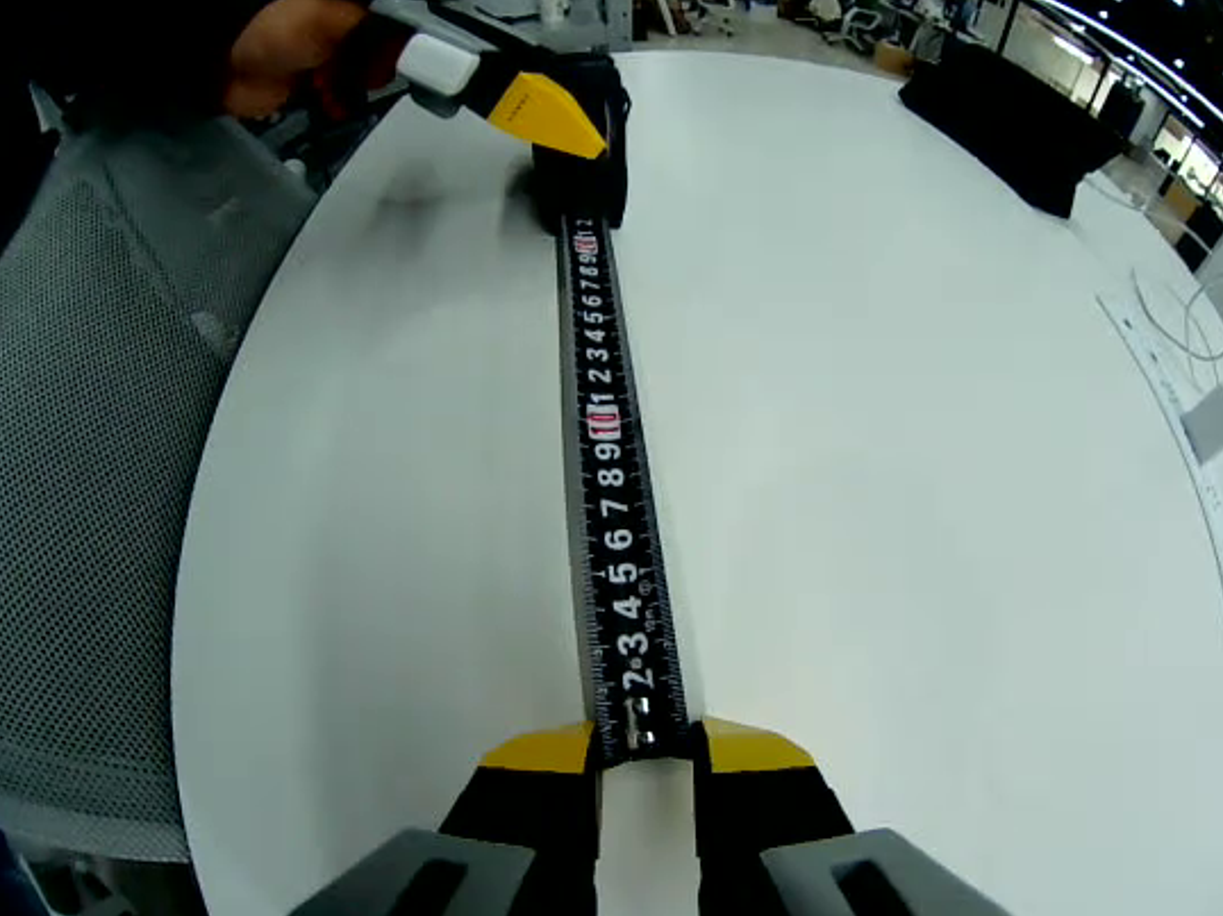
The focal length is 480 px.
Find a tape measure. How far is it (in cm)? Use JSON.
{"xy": [621, 592], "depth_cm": 12.6}
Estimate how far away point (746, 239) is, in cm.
20.5
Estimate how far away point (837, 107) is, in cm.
30.4
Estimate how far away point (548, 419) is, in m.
0.164
